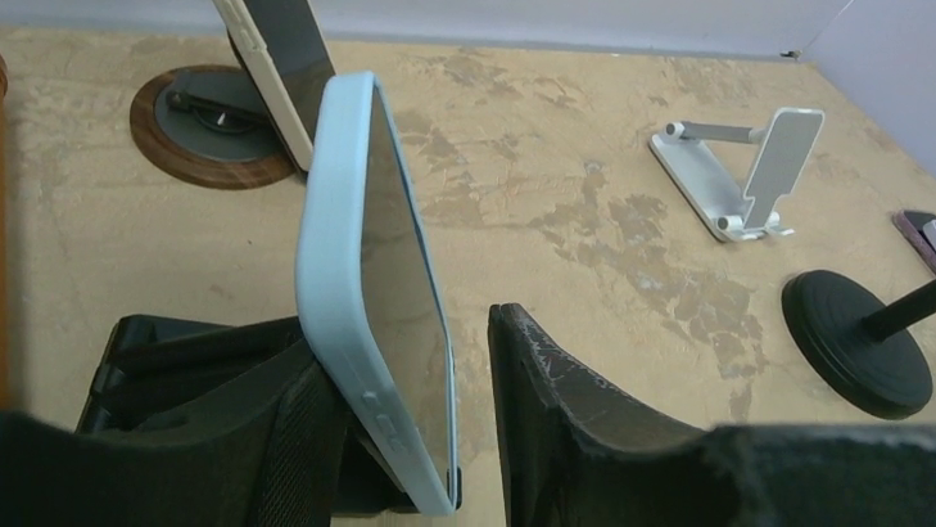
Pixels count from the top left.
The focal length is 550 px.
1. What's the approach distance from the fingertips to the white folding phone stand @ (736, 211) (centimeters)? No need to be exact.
22
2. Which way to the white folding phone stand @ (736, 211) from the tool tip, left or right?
right
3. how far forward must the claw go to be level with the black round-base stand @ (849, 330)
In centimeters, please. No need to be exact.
12
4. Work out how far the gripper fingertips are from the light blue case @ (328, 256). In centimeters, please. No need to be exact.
6
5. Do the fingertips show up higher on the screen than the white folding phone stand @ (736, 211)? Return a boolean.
false
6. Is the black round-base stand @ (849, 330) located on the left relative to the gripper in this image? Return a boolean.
false
